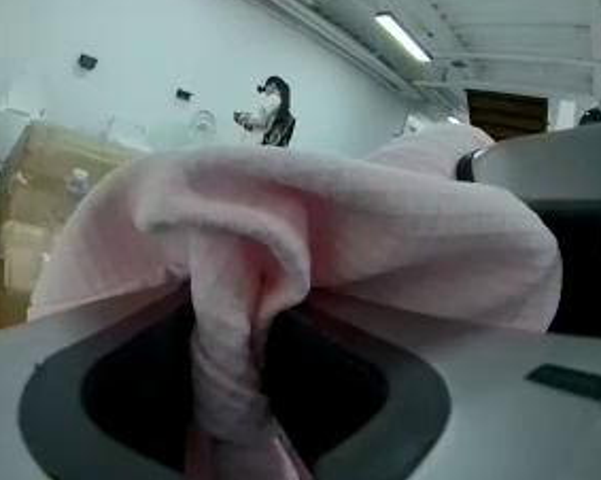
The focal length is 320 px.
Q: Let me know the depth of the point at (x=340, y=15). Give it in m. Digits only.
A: 3.42
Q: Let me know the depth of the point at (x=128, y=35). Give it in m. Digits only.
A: 2.30
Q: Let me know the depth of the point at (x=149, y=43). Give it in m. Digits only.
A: 2.47
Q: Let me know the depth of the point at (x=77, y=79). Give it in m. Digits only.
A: 2.20
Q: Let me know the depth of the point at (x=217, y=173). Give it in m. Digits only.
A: 0.08
